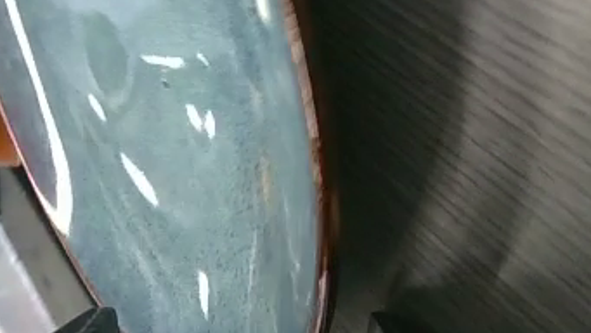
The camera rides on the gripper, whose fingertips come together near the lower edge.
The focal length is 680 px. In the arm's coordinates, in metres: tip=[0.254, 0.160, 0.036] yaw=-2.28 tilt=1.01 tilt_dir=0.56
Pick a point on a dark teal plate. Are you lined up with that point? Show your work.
Dark teal plate: pixel (129, 4)
Spot straight below the gripper: (287, 303)
Offset right in the picture ≈ -0.074 m
Offset up in the picture ≈ 0.048 m
Picture right, in the arm's axes = (cos(yaw), sin(yaw)) = (cos(-2.28), sin(-2.28)) = (-0.651, -0.759)
Picture up, in the arm's axes = (-sin(yaw), cos(yaw)) = (0.759, -0.651)
Move = offset right × picture right + offset up × picture up = -0.074 × (-0.651, -0.759) + 0.048 × (0.759, -0.651) = (0.085, 0.025) m
Goal = tip + move = (0.254, 0.160) + (0.085, 0.025) = (0.339, 0.185) m
Distance to move = √(0.085² + 0.025²) = 0.089 m
Lined up (within 0.02 m)? 0.089 ≥ 0.02, so no
